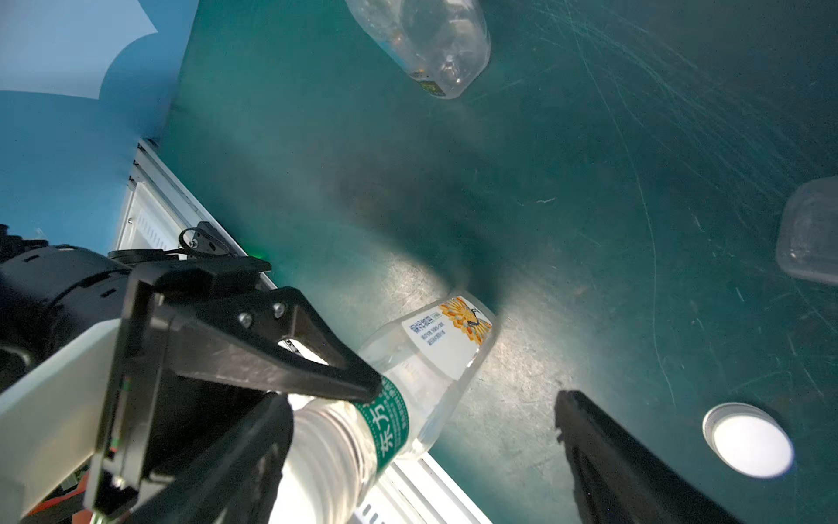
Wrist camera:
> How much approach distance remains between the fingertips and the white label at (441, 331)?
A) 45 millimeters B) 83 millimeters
B
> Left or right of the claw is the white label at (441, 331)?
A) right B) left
A
